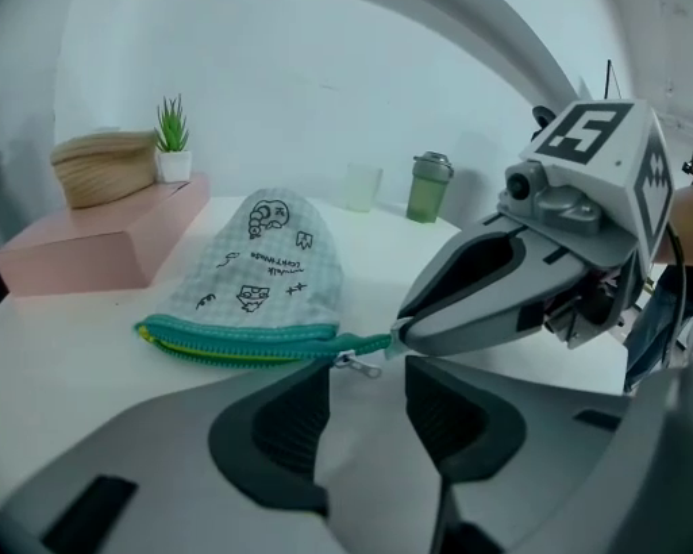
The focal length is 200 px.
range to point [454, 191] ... 0.672 meters
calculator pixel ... Not in the image
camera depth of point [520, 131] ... 0.579 meters
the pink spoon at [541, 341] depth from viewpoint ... Can't see any pink spoon
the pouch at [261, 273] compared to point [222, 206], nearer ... The pouch at [261, 273]
